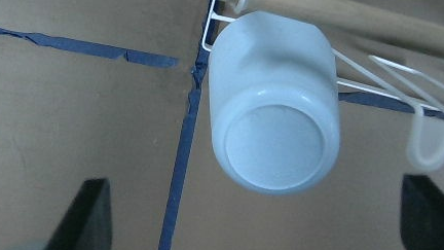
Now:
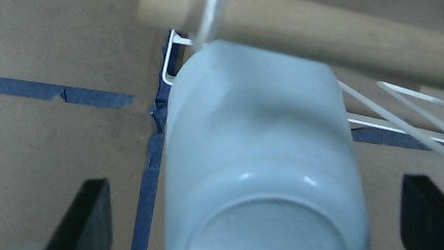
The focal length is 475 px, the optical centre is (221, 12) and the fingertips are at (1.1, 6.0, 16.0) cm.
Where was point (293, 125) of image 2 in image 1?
[294, 65]
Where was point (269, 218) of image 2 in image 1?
[276, 117]
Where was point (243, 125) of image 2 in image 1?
[262, 64]
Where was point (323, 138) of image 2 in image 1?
[313, 75]
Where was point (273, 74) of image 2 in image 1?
[283, 36]
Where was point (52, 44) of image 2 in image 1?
[119, 17]
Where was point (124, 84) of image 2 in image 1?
[172, 50]
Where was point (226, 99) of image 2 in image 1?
[251, 50]
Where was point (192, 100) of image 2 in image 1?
[228, 52]
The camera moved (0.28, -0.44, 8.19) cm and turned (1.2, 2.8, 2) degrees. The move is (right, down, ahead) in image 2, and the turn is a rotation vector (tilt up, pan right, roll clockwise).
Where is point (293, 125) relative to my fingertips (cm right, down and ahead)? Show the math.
Match in image 1: (294, 65)
Lens distortion: small
Corrected for the turn = (294, 65) rotated by (-1.2, -2.8, -2) degrees = (273, 73)
Shift in y = 73 - 125 = -52 px
Pixels from centre = 73 - 12 = 61 px
Depth = (focal length * move down - pixels from centre * move ahead) / shift = (475 * (-0.44) - 61 * 8.19) / (-52) = (-209 - 499.59) / (-52) = -708.59 / (-52) = 13.6 cm
Right of the camera = (x - centre x) * depth / focal length = (293 - 221) * 13.6 / 475 = 2.1 cm
Down from the camera = (y - centre y) * depth / focal length = (125 - 12) * 13.6 / 475 = 3.2 cm
Offset = (right, down, depth) - fingertips = (2.1, 3.2, 13.6) - (1.1, 6.0, 16.0) = (1.0, -2.8, -2.4) cm
Would the fingertips close on that exact spot? no
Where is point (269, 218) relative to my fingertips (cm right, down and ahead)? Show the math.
Match in image 1: (276, 117)
Lens distortion: small
Corrected for the turn = (276, 117) rotated by (-1.2, -2.8, -2) degrees = (257, 125)
Shift in y = 125 - 218 = -93 px
Pixels from centre = 125 - 12 = 113 px
Depth = (focal length * move down - pixels from centre * move ahead) / shift = (475 * (-0.44) - 113 * 8.19) / (-93) = (-209 - 925.47) / (-93) = -1134.47 / (-93) = 12.2 cm
Right of the camera = (x - centre x) * depth / focal length = (269 - 221) * 12.2 / 475 = 1.2 cm
Down from the camera = (y - centre y) * depth / focal length = (218 - 12) * 12.2 / 475 = 5.3 cm
Offset = (right, down, depth) - fingertips = (1.2, 5.3, 12.2) - (1.1, 6.0, 16.0) = (0.1, -0.7, -3.8) cm
Would the fingertips close on that exact spot? maybe
